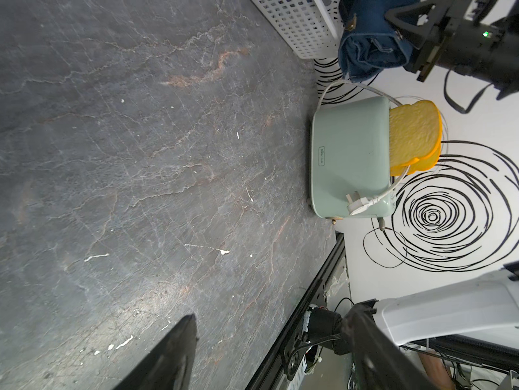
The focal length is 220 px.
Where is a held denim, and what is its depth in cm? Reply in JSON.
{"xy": [368, 50], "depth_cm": 37.3}
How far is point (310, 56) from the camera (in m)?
0.408
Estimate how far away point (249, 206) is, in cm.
31.5
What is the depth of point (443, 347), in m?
0.589
